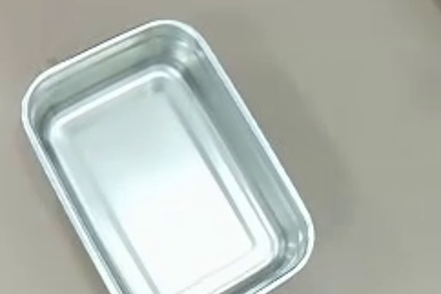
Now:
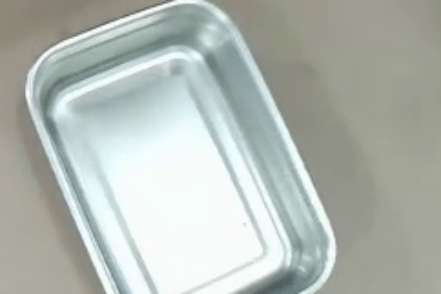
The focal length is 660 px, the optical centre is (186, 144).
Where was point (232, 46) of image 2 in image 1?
[205, 60]
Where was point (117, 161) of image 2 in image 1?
[111, 176]
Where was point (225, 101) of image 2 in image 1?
[204, 111]
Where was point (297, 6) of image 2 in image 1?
[264, 18]
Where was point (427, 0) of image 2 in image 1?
[386, 0]
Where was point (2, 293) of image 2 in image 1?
out of view
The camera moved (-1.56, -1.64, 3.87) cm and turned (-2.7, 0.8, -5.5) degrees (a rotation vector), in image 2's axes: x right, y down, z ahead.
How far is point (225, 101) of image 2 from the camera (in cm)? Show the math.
In image 1: (204, 111)
Lens distortion: small
With the camera's turn undone = (204, 111) rotated by (2.7, -0.8, 5.5) degrees = (199, 81)
Parallax in x = 199 - 225 = -26 px
Pixels from centre = 199 - 186 = 13 px
Depth = (focal length × move right - pixels from centre × move ahead) / parallax = (660 × (-1.56) - 13 × 3.87) / (-26) = (-1029.6 - 50.31) / (-26) = -1079.91 / (-26) = 41.5 cm
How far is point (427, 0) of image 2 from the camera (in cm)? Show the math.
In image 1: (386, 0)
Lens distortion: too large to triangulate
Depth by eye ≈ 46.3 cm
